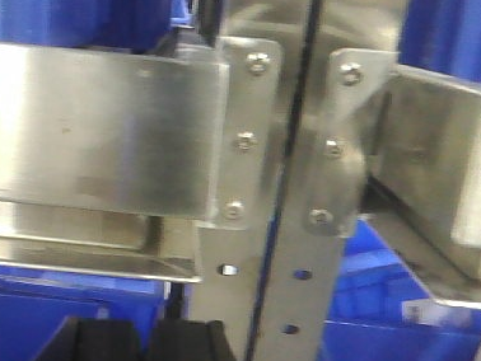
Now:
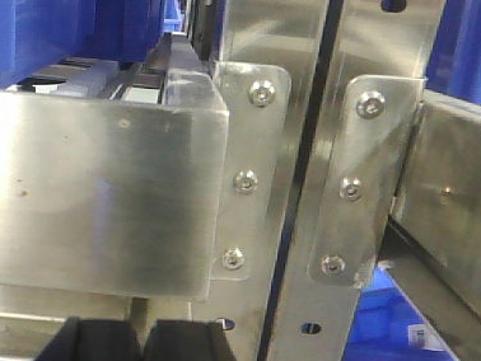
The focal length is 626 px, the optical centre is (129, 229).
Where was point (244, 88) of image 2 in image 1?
[243, 59]
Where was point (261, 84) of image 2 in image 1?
[257, 55]
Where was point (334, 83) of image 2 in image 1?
[318, 59]
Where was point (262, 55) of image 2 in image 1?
[257, 32]
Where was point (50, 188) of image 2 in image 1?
[86, 127]
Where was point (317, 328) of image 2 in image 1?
[308, 275]
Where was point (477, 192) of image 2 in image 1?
[434, 142]
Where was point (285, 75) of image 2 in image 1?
[278, 48]
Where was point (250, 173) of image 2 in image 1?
[247, 134]
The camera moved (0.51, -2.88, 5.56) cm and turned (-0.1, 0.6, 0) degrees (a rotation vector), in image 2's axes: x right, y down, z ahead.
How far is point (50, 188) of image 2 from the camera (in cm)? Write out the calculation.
In image 1: (86, 127)
Lens distortion: small
With the camera's turn undone = (86, 127) rotated by (0.1, -0.6, 0) degrees = (79, 126)
Shift in y = 126 - 188 = -62 px
Pixels from centre = 126 - 229 = -103 px
Depth = (focal length * move down - pixels from centre * move ahead) / shift = (626 * (-2.88) - (-103) * 5.56) / (-62) = (-1802.88 - (-572.68)) / (-62) = -1230.2 / (-62) = 19.8 cm
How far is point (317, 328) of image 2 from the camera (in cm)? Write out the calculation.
In image 1: (308, 275)
Lens distortion: small
With the camera's turn undone = (308, 275) rotated by (0.1, -0.6, 0) degrees = (301, 274)
Shift in y = 274 - 328 = -54 px
Pixels from centre = 274 - 229 = 45 px
Depth = (focal length * move down - pixels from centre * move ahead) / shift = (626 * (-2.88) - 45 * 5.56) / (-54) = (-1802.88 - 250.2) / (-54) = -2053.08 / (-54) = 38.0 cm
